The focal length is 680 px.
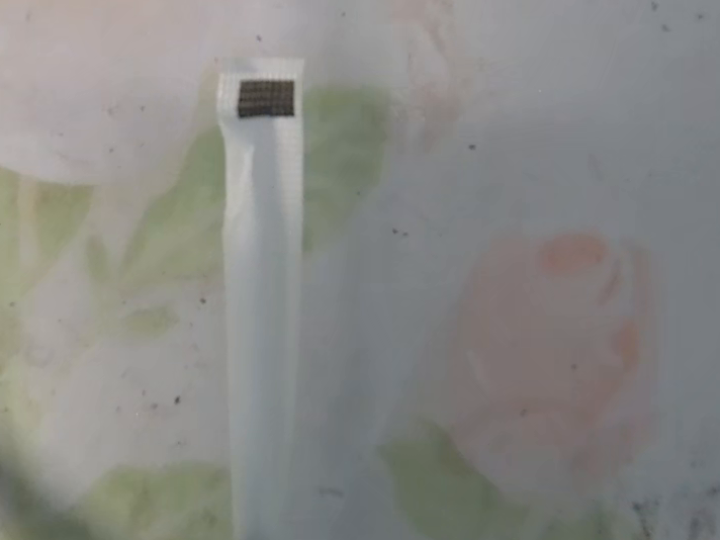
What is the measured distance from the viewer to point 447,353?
0.14m

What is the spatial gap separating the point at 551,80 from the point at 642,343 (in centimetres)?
5.1

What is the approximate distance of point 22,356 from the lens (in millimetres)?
116

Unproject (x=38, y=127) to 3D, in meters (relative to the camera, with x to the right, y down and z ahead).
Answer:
(-0.058, -0.024, 0.114)

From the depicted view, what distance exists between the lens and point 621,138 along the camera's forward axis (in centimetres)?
14.3

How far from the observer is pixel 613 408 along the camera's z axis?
0.14 meters

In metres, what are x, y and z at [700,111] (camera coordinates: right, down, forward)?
(0.065, -0.030, 0.147)

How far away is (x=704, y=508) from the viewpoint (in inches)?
5.96

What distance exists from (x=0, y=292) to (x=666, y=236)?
127 millimetres

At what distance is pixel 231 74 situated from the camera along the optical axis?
12.3 cm

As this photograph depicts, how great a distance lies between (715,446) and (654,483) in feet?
0.05

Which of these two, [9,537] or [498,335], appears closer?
[9,537]

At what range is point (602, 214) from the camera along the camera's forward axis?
0.14 m

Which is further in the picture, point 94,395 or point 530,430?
point 530,430

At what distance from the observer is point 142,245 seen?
120 millimetres

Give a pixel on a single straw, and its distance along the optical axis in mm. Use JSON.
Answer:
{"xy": [264, 285], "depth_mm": 126}

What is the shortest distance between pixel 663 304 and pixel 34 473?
0.403 ft
